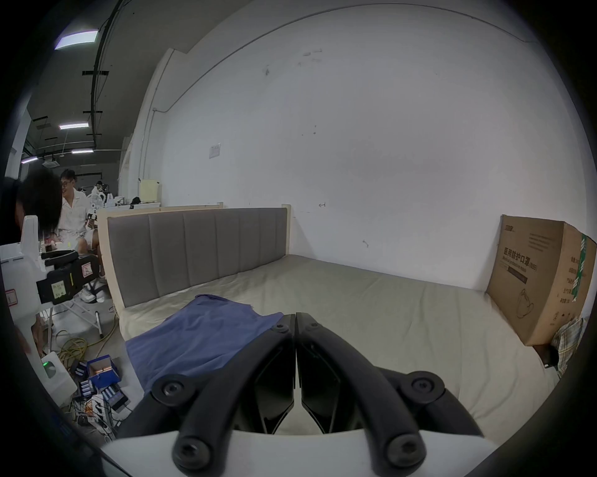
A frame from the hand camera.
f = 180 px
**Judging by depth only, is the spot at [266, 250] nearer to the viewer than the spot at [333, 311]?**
No.

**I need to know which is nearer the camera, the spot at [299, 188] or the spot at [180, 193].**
spot at [299, 188]

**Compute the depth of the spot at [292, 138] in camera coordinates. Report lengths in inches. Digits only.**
49.3

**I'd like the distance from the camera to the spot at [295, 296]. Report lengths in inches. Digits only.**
28.7

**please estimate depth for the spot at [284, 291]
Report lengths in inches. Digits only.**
30.4

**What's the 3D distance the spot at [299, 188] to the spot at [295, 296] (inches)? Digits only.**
33.2

